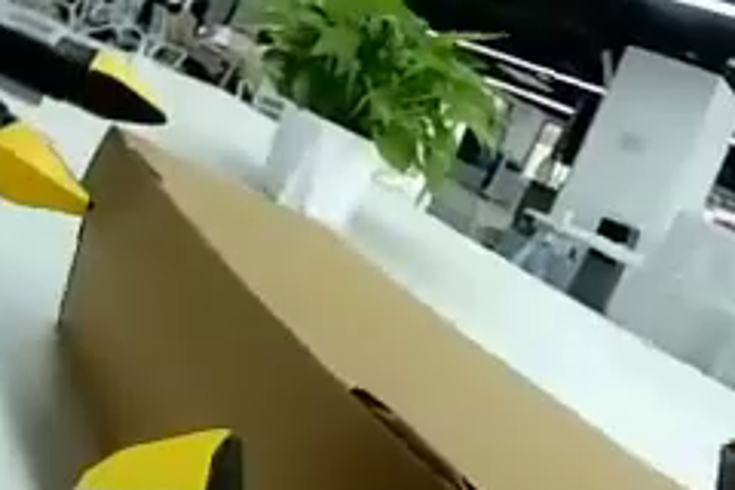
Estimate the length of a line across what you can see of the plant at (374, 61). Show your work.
Real size ≈ 17.3 cm
Endpoints: (325, 116), (416, 16)
Size in the image = √((416 − 325)² + (116 − 16)²) = 135 px
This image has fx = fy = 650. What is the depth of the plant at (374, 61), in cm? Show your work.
Depth = focal length × real size / size in the image = 650 × 17.3 / 135 = 83.3 cm
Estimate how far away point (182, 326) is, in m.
0.195
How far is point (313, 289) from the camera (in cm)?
21.8
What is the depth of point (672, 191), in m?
5.473
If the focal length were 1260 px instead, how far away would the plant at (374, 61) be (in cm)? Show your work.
Depth = focal length × real size / size in the image = 1260 × 17.3 / 135 = 161.5 cm
